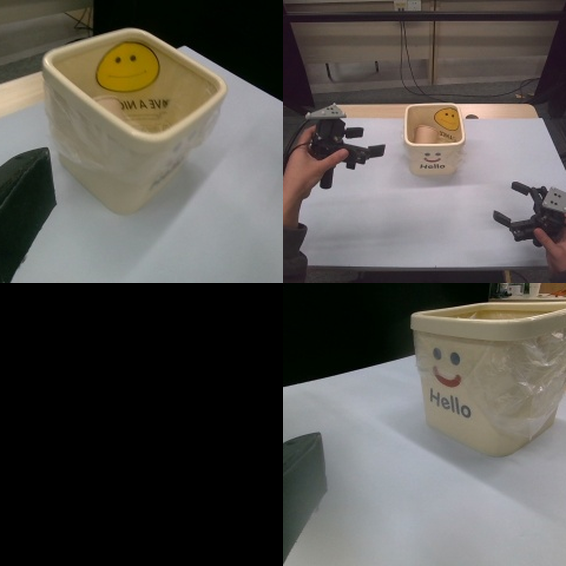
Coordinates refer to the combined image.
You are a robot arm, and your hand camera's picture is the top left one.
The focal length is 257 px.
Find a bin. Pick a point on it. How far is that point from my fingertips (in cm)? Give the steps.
Where the fingertips would meet: pixel (165, 158), depth ≈ 11.4 cm
Bin: pixel (132, 116), depth ≈ 38.3 cm
Forward = object depth - fingertip depth = 38.3 - 11.4 = 26.9 cm
Right of the fingertips ≈ -2.6 cm
Down from the fingertips ≈ -4.6 cm
Distance = sqrt(forward^2 + right^2 + down^2) = sqrt(26.9^2 + (-2.6)^2 + (-4.6)^2) = 27.4 cm
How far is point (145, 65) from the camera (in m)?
0.352
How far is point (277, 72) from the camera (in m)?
1.031
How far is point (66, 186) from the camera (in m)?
0.324
